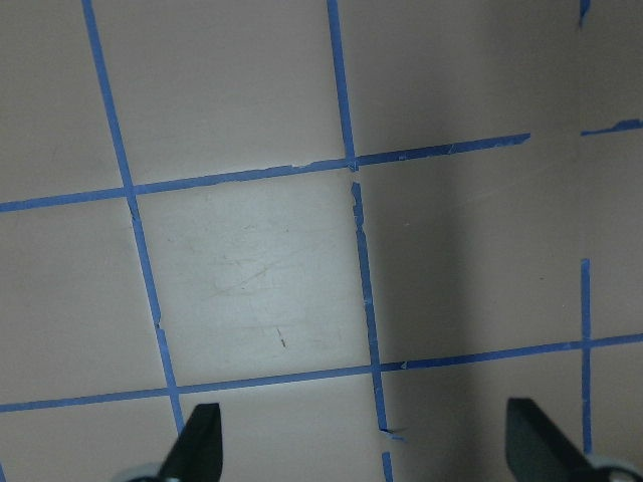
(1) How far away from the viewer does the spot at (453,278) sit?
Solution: around 52 centimetres
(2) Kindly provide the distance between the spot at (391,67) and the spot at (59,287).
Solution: around 44 centimetres
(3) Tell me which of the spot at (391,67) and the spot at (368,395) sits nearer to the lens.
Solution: the spot at (391,67)
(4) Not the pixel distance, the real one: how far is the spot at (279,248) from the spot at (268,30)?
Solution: around 22 centimetres
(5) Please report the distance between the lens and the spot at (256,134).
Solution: around 49 centimetres
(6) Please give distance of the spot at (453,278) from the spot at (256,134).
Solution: around 27 centimetres
